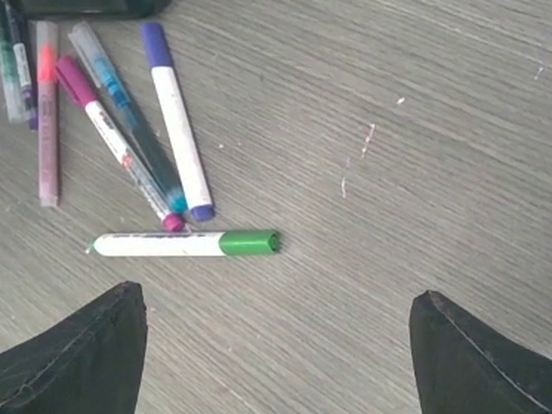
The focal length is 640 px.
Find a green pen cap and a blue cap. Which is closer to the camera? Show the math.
Green pen cap: pixel (241, 241), depth ≈ 33.5 cm
Blue cap: pixel (154, 34), depth ≈ 37.1 cm
Depths: 33.5 < 37.1
Closer to the camera: green pen cap
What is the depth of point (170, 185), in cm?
36.3
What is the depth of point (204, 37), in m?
0.364
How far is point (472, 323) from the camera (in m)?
0.118
